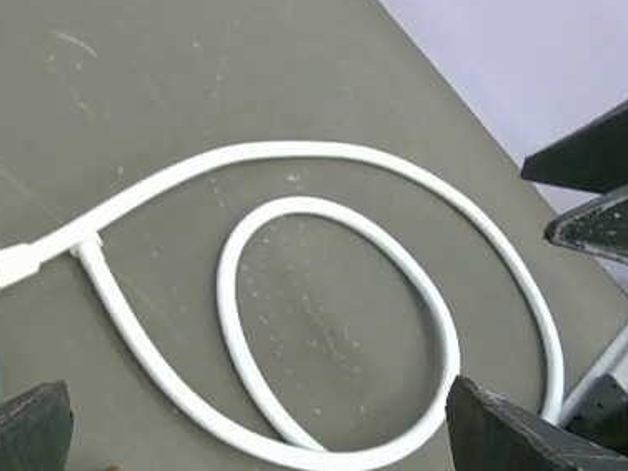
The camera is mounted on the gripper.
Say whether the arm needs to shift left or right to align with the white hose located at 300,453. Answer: right
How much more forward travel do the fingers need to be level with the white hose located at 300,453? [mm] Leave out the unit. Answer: 130
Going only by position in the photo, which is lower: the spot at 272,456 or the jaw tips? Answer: the spot at 272,456
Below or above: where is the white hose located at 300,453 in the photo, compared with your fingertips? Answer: below
